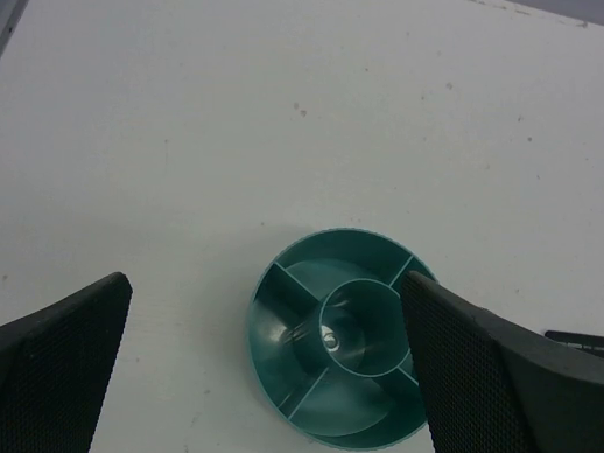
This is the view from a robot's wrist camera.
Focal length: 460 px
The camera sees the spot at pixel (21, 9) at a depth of 45.9 centimeters.
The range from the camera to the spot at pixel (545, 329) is 44.2 centimeters.
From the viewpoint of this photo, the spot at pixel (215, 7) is 50.4 centimeters away.
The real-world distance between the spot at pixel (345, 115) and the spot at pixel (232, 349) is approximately 26.7 centimeters.
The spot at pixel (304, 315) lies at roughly 35.3 centimeters from the camera.
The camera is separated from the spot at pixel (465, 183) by 48.4 centimeters.
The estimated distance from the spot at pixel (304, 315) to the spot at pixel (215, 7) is 36.3 centimeters.
